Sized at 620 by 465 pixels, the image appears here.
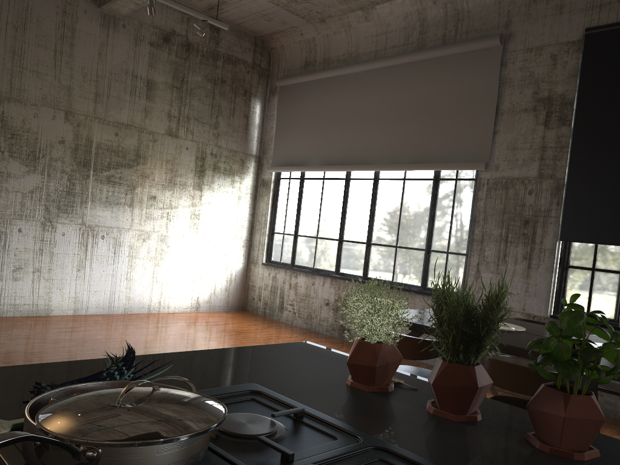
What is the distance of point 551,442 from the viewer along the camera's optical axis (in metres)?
1.05

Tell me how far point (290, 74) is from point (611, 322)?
6.87m

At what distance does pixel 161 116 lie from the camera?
8.98 meters

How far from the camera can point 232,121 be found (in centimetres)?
996

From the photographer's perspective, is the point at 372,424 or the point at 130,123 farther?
the point at 130,123

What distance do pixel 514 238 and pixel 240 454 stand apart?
6.53m

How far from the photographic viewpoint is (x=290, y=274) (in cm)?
971

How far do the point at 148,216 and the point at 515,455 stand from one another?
339 inches

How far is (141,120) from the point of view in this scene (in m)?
8.74

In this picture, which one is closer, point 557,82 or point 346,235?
point 557,82

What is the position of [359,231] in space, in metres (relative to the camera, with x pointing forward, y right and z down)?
(8.76, 0.81, -0.30)

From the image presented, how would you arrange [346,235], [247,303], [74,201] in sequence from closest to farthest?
1. [74,201]
2. [346,235]
3. [247,303]

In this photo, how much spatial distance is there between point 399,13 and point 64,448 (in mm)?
8592

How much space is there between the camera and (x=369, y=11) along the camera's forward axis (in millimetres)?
8463

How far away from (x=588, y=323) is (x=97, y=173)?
711 cm

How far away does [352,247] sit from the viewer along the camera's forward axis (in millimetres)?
8848

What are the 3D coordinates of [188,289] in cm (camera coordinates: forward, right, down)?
(966, -219, 71)

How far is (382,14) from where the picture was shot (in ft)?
27.4

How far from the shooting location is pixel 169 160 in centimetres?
915

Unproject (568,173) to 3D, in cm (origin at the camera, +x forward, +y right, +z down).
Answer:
(638, 308, -91)

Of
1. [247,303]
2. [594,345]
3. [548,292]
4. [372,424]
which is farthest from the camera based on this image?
[247,303]

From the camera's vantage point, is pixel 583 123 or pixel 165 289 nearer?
pixel 583 123

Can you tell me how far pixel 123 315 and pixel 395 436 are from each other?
8.29m
